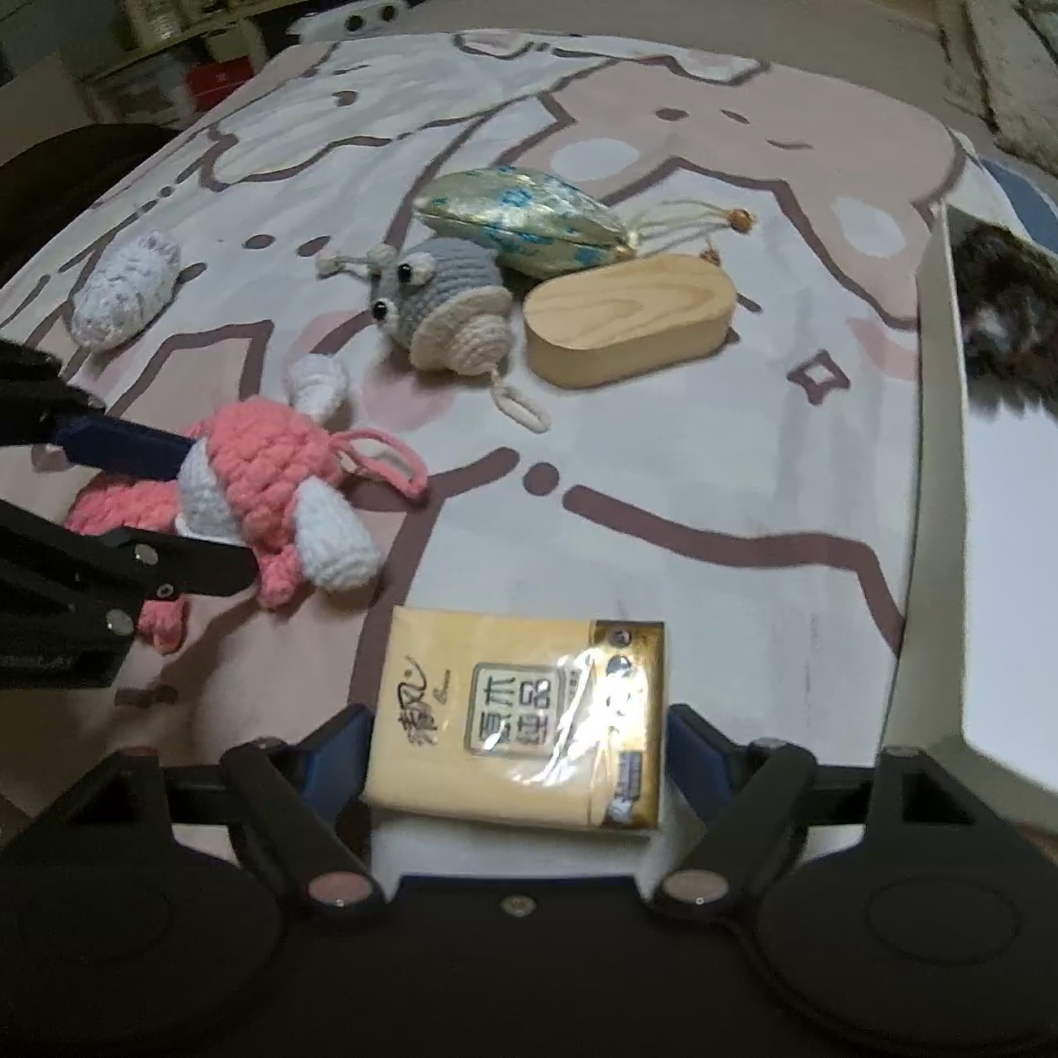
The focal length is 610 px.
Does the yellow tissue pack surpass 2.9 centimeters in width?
Yes
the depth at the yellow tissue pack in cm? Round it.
13 centimeters.
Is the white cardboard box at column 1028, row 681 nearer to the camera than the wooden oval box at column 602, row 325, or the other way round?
The white cardboard box, it seems.
